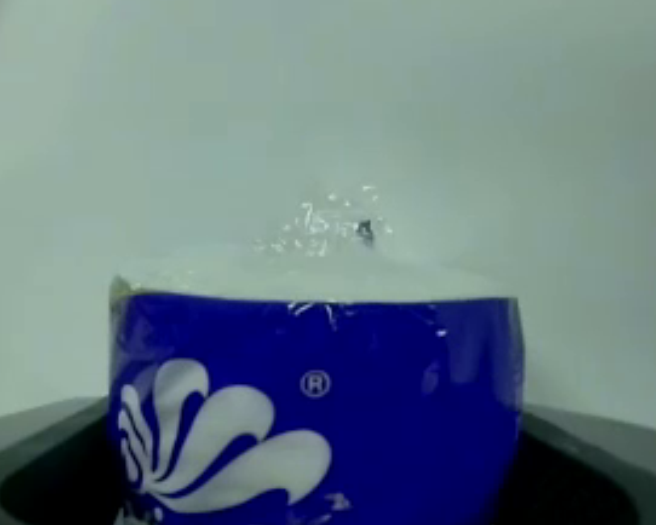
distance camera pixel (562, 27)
10.3cm

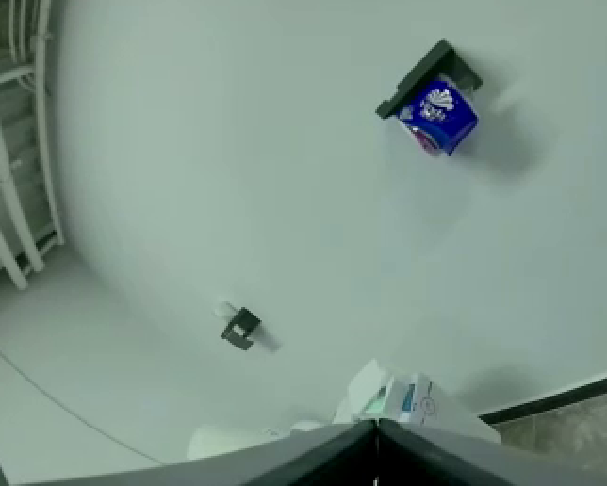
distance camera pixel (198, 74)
75.1cm

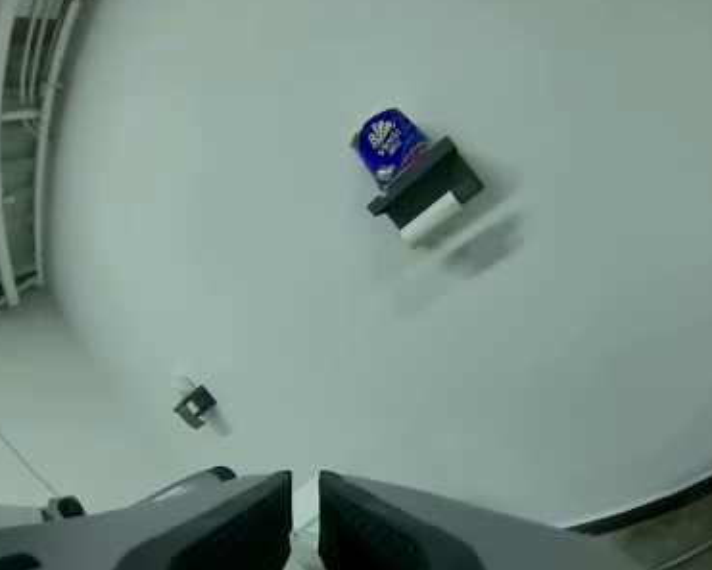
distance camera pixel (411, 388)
67.4cm

